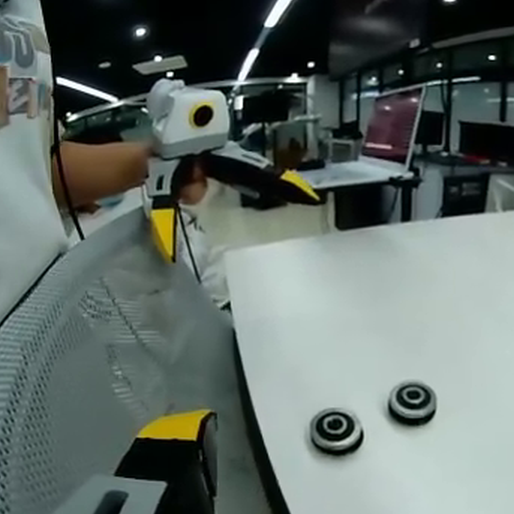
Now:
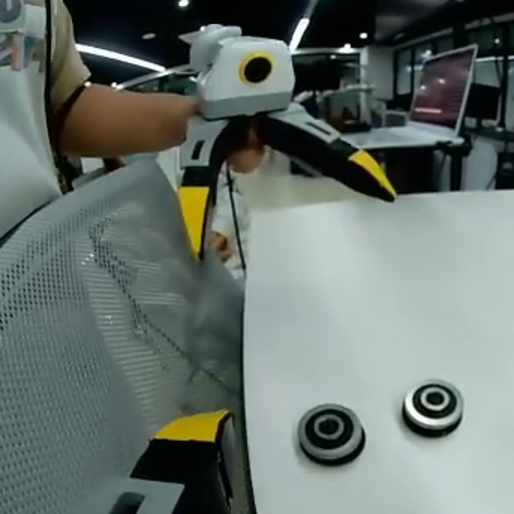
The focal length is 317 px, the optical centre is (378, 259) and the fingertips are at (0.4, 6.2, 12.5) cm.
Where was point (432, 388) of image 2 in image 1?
[410, 388]
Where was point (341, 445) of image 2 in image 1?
[346, 438]
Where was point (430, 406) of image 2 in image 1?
[410, 401]
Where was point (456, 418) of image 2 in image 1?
[431, 409]
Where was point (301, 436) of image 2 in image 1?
[313, 433]
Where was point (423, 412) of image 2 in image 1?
[405, 406]
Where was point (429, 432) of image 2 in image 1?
[412, 421]
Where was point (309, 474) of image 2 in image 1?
[322, 464]
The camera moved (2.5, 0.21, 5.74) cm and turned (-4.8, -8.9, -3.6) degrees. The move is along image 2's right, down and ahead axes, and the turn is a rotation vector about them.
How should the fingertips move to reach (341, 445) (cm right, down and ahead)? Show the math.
In image 1: (346, 438)
Lens distortion: large, but it has little effect on this depth
Without the rotation = (346, 438) rotated by (4.8, 8.9, 3.6) degrees = (386, 403)
Shift in x = 386 - 341 = 45 px
Pixels from centre = 386 - 378 = 8 px
Depth = (focal length * move right - pixels from centre * move ahead) / shift = (317 * 2.5 - 8 * 5.74) / 45 = (792.5 - 45.92) / 45 = 746.58 / 45 = 16.6 cm
Right of the camera ≈ -2.2 cm
Down from the camera ≈ 11.1 cm
Offset = (right, down, depth) - fingertips = (-2.2, 11.1, 16.6) - (0.4, 6.2, 12.5) = (-2.6, 4.9, 4.1) cm
Is that point where the fingertips would close? no
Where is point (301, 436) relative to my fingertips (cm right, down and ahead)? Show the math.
In image 1: (313, 433)
Lens distortion: large, but it has little effect on this depth
Without the rotation = (313, 433) rotated by (4.8, 8.9, 3.6) degrees = (355, 394)
Shift in x = 355 - 301 = 54 px
Pixels from centre = 355 - 378 = -23 px
Depth = (focal length * move right - pixels from centre * move ahead) / shift = (317 * 2.5 - (-23) * 5.74) / 54 = (792.5 - (-132.02)) / 54 = 924.52 / 54 = 17.1 cm
Right of the camera ≈ -4.8 cm
Down from the camera ≈ 11.0 cm
Offset = (right, down, depth) - fingertips = (-4.8, 11.0, 17.1) - (0.4, 6.2, 12.5) = (-5.2, 4.8, 4.6) cm
Is that point where the fingertips would close? no
